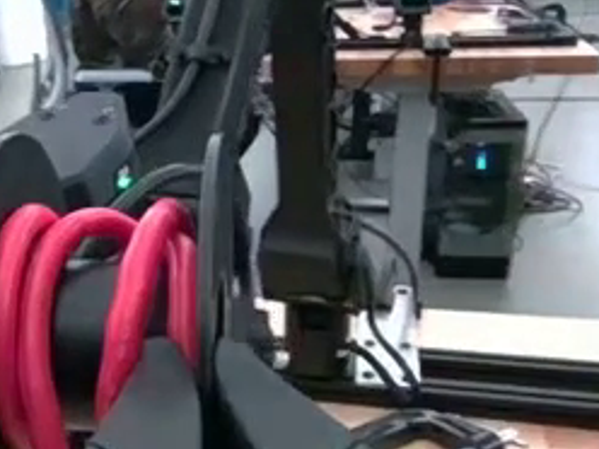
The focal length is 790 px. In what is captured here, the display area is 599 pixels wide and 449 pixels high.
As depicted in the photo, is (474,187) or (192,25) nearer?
(192,25)

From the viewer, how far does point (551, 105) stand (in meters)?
4.80

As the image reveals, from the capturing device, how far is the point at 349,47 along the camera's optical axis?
213.9 cm

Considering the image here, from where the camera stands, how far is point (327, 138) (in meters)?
0.60

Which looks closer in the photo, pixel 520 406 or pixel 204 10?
pixel 204 10

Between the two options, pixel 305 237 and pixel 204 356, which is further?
pixel 305 237

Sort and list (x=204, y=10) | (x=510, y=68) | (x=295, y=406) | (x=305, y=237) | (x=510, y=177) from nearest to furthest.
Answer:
(x=295, y=406)
(x=204, y=10)
(x=305, y=237)
(x=510, y=68)
(x=510, y=177)

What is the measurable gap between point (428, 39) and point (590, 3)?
388.7 cm

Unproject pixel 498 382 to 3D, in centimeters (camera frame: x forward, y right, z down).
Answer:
(70.5, 16.0, 13.3)

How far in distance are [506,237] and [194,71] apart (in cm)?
244.5

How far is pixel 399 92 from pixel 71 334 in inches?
84.20

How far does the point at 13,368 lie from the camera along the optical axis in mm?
111

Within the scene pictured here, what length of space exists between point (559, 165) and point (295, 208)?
3.48 metres

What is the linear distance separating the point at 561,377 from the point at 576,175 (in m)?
3.24

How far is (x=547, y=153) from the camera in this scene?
409.9 centimetres

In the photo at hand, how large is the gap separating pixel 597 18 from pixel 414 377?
209.39 inches

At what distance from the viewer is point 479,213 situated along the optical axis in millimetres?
2763

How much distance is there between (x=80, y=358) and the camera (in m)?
0.12

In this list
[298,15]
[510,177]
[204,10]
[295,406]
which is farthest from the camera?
[510,177]

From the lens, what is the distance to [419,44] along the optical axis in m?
2.16

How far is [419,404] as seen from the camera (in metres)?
0.68

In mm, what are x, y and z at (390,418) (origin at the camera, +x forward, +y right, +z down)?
(649, 68, 155)

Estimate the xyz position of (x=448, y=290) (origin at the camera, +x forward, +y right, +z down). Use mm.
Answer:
(2693, 457, 216)
